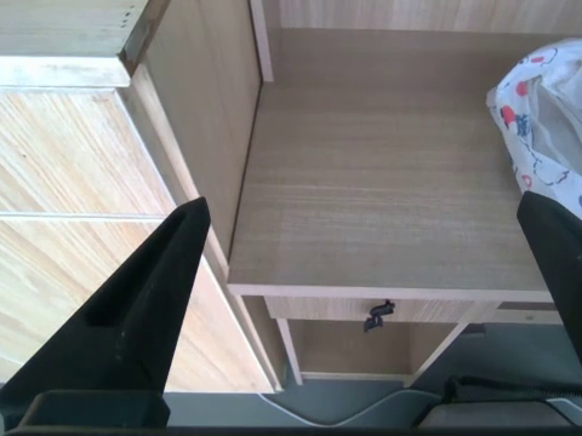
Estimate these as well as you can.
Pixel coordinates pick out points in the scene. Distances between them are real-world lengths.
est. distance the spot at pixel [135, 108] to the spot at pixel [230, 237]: 9 inches.
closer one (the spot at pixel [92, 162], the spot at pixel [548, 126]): The spot at pixel [92, 162].
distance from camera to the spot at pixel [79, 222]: 13 inches.
